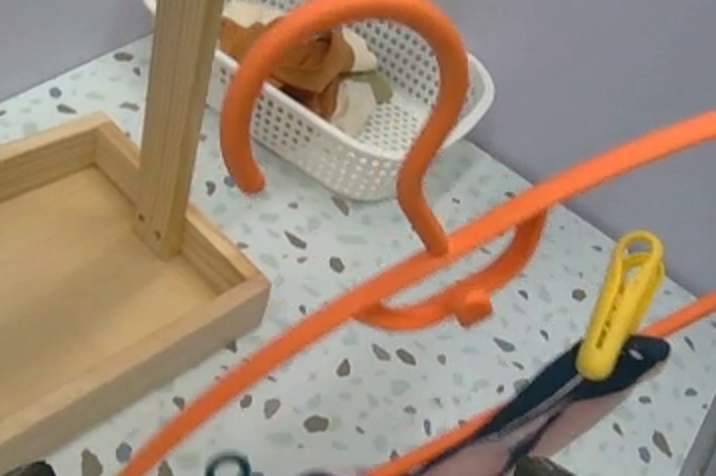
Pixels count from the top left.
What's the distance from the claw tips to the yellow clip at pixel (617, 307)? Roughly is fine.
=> around 18 centimetres
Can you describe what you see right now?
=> An orange clothes hanger with fabric clipped to it is held over a speckled white surface, with a wooden tray on the left and a white perforated basket holding cloth behind it.
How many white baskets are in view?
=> There is one white basket.
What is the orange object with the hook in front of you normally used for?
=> Hanging up clothes.
